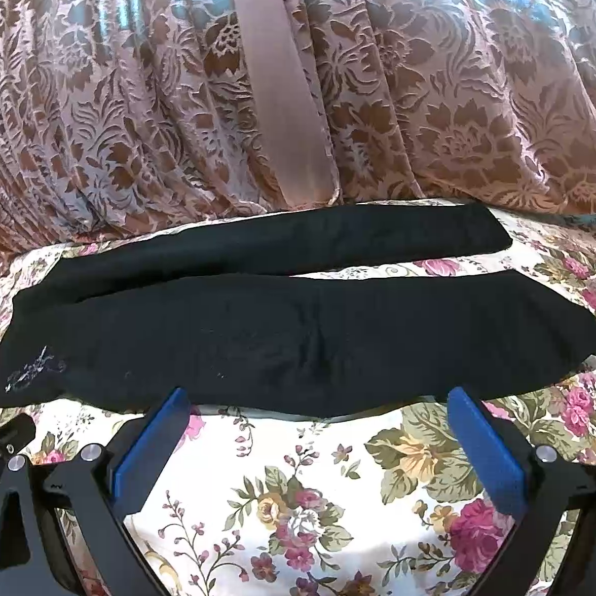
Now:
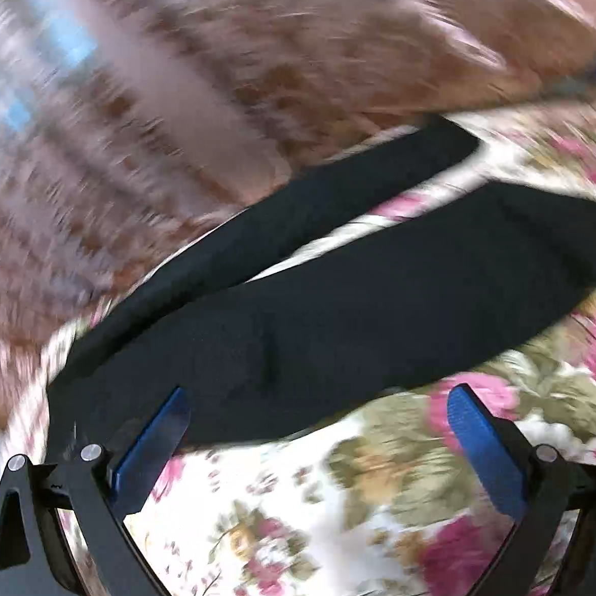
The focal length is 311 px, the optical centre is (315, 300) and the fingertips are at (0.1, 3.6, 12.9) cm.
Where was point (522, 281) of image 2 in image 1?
[526, 351]
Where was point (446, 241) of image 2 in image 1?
[473, 303]
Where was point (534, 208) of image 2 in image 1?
[542, 300]
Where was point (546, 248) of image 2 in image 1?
[546, 332]
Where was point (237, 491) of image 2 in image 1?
[270, 459]
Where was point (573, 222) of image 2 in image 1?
[569, 320]
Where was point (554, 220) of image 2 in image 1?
[555, 314]
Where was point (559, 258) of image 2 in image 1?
[555, 343]
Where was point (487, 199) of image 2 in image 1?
[509, 283]
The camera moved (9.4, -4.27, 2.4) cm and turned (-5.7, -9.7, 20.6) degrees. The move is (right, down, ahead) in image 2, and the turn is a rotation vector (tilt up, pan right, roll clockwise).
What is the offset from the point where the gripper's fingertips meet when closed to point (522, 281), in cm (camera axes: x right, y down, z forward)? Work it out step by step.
Match in image 1: (526, 351)
Lens distortion: too large to triangulate
Estimated depth ≈ 18.1 cm
Right of the camera ≈ 14.3 cm
Down from the camera ≈ -1.3 cm
Offset = (right, down, depth) - fingertips = (14.3, -1.3, 18.1) - (0.1, 3.6, 12.9) = (14.2, -4.9, 5.2) cm
Would the fingertips close on that exact spot? no
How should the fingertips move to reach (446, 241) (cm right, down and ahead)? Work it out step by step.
Match in image 1: (473, 303)
Lens distortion: too large to triangulate
Estimated depth ≈ 23.7 cm
Right of the camera ≈ 10.7 cm
Down from the camera ≈ -4.9 cm
Offset = (right, down, depth) - fingertips = (10.7, -4.9, 23.7) - (0.1, 3.6, 12.9) = (10.6, -8.5, 10.8) cm
Would the fingertips close on that exact spot? no
